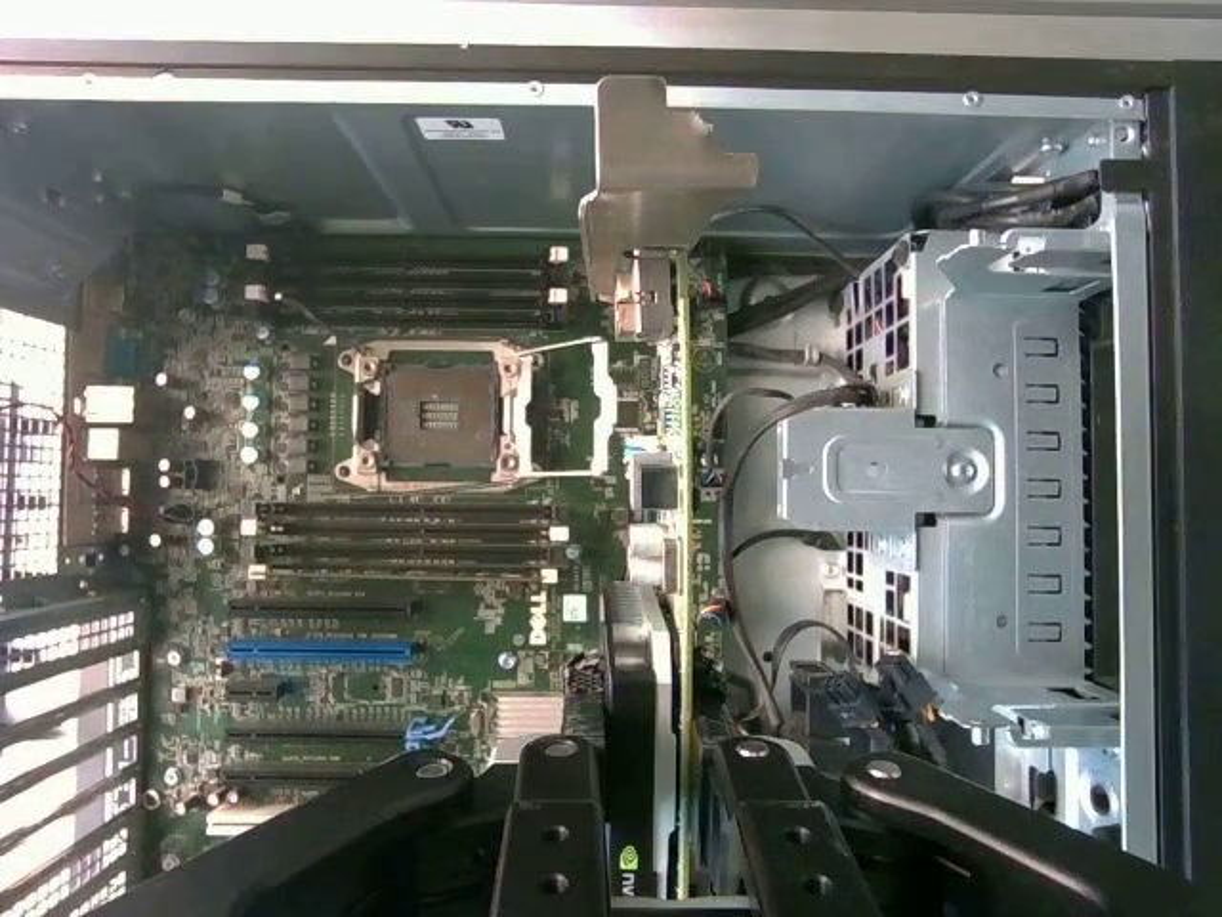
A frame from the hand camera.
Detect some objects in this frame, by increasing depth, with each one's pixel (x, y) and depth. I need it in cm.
black cable: [856, 394]; 31.9 cm
black RAM slot: [243, 606]; 36.5 cm
black RAM slot: [291, 774]; 36.7 cm
blue PCIe slot: [239, 650]; 36.8 cm
black RAM slot: [251, 728]; 36.8 cm
black RAM slot: [300, 526]; 36.9 cm
black RAM slot: [403, 512]; 37.1 cm
green motherboard: [388, 493]; 37.3 cm
CPU socket: [428, 413]; 37.4 cm
black RAM slot: [428, 289]; 37.7 cm
black cable: [818, 539]; 38.4 cm
black cable: [747, 318]; 39.1 cm

